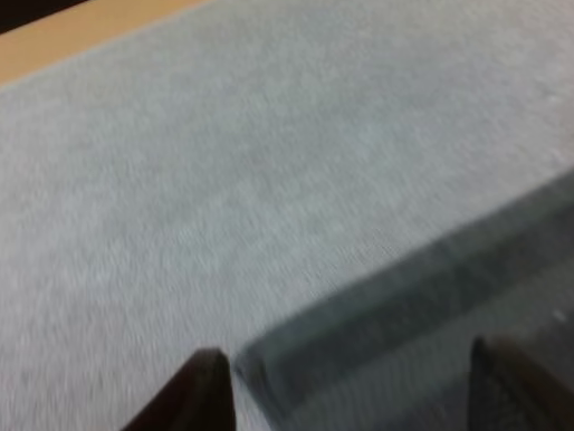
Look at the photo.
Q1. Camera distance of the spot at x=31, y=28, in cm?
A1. 38.2 cm

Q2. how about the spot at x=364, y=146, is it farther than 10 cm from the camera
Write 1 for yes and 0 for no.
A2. 1

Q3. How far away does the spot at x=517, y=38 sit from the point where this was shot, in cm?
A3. 37.8 cm

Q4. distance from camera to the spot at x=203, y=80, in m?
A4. 0.368 m

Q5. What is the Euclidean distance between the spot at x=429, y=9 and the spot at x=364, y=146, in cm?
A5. 9.8 cm

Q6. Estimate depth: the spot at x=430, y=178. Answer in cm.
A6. 34.2 cm

